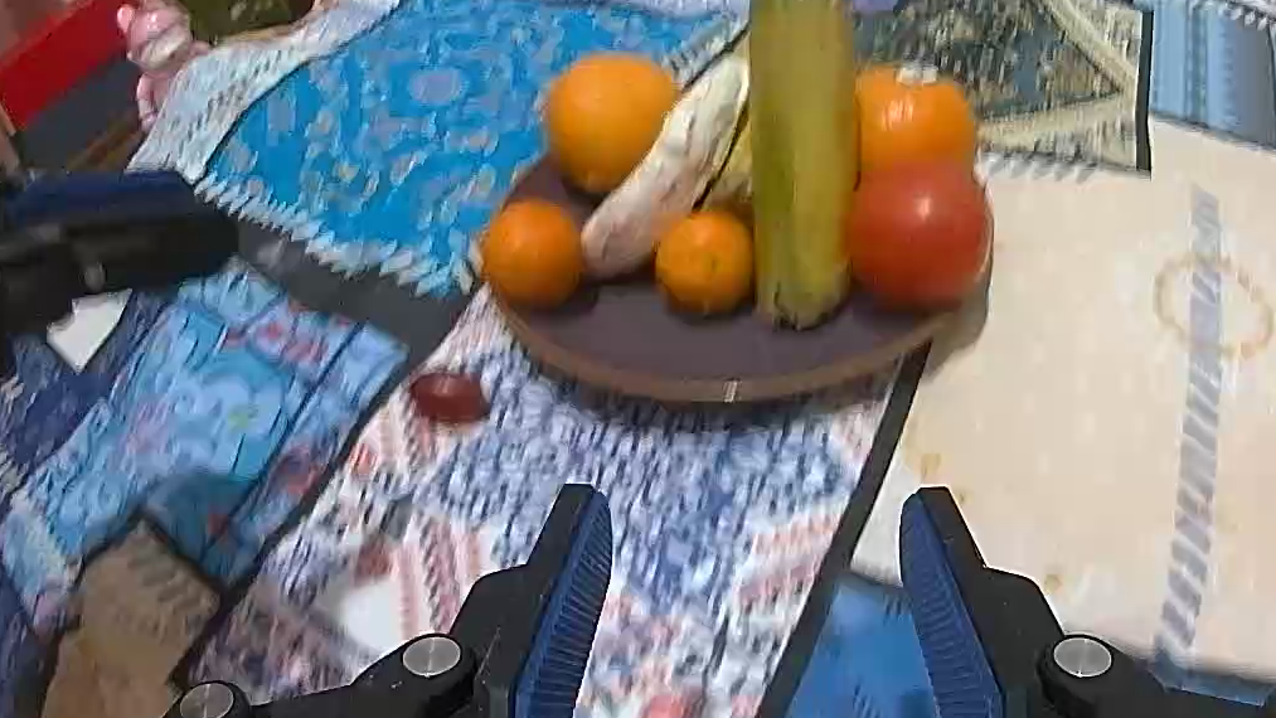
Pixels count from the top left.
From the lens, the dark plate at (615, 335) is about 27.0 cm away.
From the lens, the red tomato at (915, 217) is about 23.8 cm away.
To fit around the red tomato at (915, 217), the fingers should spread 4.7 cm.
